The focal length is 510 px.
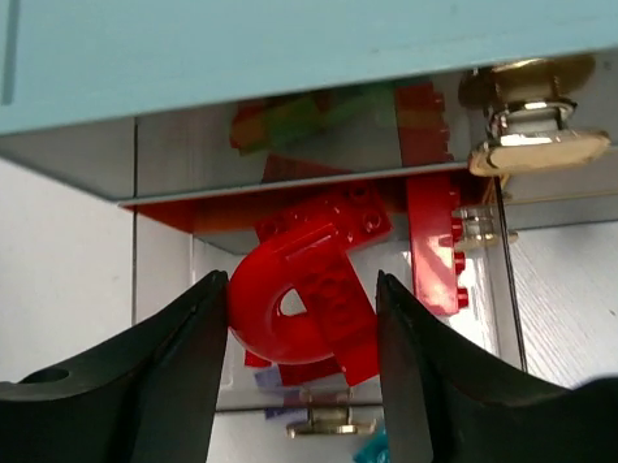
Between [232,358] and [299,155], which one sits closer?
[299,155]

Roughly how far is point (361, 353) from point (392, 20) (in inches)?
3.54

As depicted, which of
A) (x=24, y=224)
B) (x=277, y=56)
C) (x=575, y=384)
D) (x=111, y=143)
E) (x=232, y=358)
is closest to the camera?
(x=277, y=56)

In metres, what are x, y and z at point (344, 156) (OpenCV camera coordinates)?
(0.012, -0.026, 0.179)

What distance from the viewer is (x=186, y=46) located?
0.446 feet

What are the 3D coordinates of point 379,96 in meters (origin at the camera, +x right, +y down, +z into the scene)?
(0.019, -0.036, 0.134)

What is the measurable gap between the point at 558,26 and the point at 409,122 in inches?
1.88

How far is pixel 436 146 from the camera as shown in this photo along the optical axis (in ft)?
0.564

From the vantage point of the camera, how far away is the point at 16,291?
403 mm

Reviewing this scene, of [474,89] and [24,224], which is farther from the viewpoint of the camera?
[24,224]

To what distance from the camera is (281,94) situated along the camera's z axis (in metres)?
0.130

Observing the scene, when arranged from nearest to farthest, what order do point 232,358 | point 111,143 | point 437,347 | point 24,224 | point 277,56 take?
point 437,347 < point 277,56 < point 111,143 < point 232,358 < point 24,224

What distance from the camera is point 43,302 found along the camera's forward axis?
397mm

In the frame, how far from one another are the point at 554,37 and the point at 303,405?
17.2 cm

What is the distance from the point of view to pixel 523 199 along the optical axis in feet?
0.813

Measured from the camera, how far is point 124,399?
0.232ft

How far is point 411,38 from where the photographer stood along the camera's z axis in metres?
0.124

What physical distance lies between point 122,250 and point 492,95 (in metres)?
0.322

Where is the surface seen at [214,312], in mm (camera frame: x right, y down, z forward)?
(-23, 20, 125)

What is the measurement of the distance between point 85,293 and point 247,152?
27.6cm

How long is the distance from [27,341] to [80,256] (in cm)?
7.5

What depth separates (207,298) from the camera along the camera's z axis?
0.123 meters
